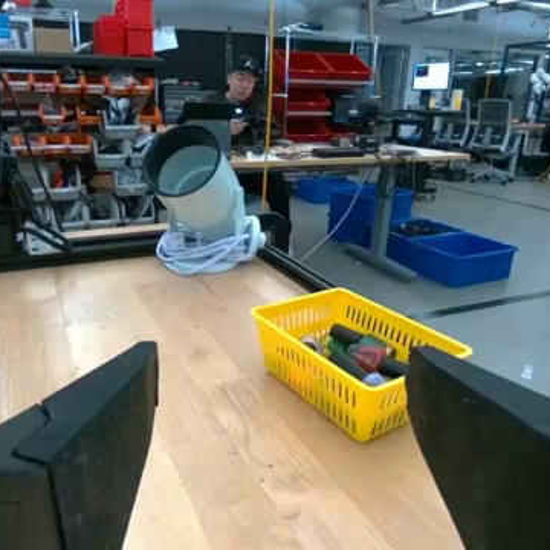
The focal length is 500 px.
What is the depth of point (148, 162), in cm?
66.2
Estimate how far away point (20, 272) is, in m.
0.683
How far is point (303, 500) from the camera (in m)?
0.309
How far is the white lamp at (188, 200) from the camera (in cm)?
67.6
